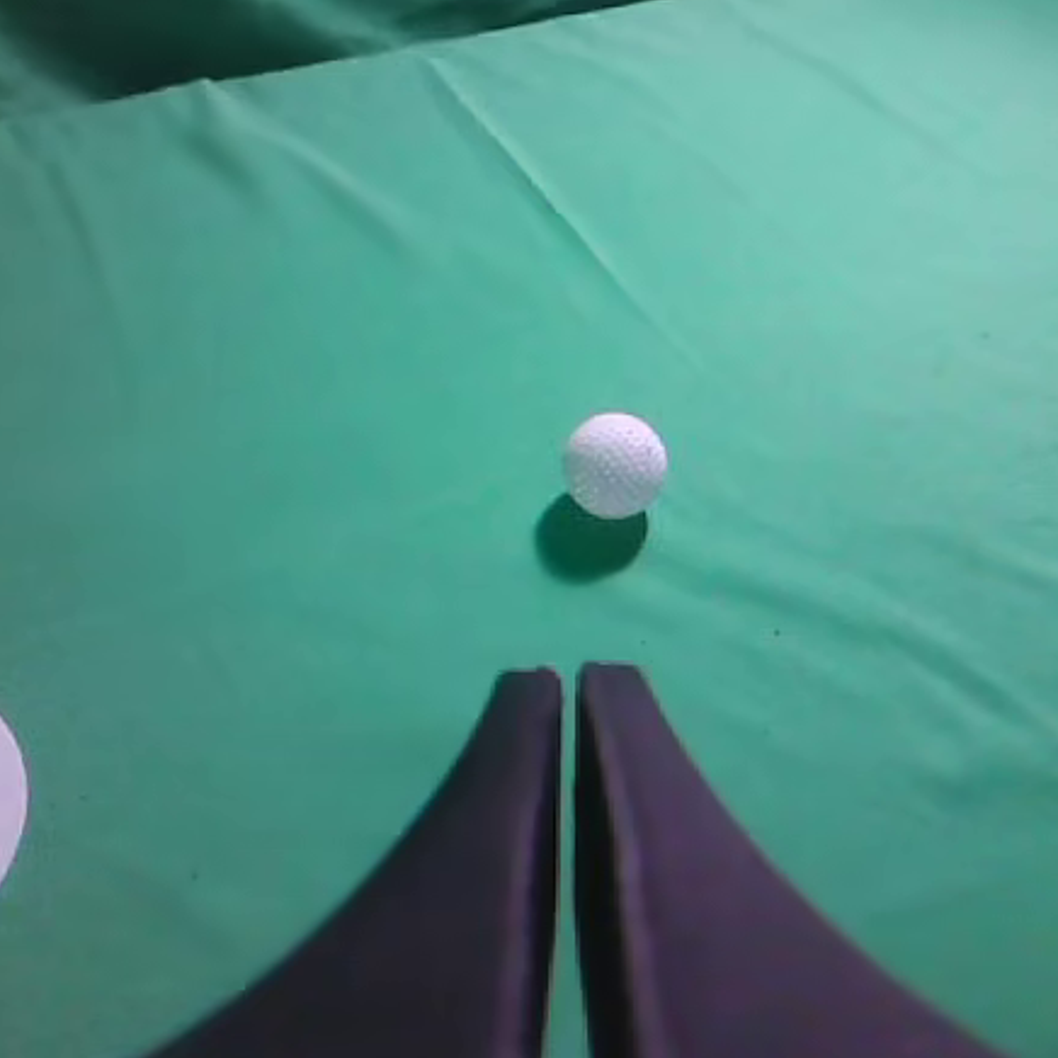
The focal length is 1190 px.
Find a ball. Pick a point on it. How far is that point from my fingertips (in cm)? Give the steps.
Where the fingertips would meet: pixel (578, 759), depth ≈ 12.0 cm
Ball: pixel (617, 459), depth ≈ 43.4 cm
Ahead = object depth - fingertip depth = 43.4 - 12.0 = 31.4 cm
Right of the fingertips ≈ 2.0 cm
Down from the fingertips ≈ -2.6 cm
Straight-line distance = √(ahead² + right² + down²) = √(31.4² + 2.0² + (-2.6)²) = 31.6 cm
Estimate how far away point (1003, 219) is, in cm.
62.1
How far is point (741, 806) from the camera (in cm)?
37.7
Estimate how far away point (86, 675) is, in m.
0.402
